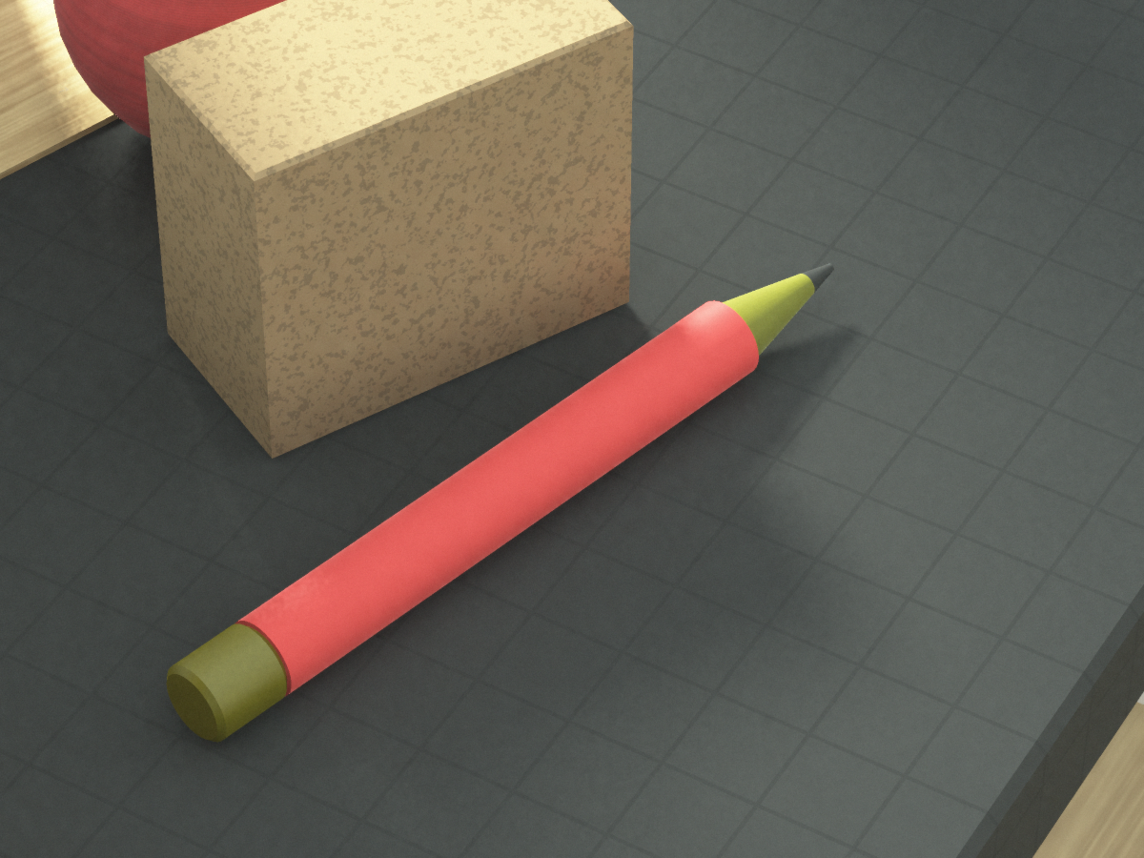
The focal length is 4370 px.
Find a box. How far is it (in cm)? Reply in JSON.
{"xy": [386, 195], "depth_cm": 70.4}
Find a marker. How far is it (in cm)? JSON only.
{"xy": [478, 509], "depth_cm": 70.4}
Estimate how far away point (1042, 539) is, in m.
0.717
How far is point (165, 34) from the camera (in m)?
0.743
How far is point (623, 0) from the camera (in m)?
0.815
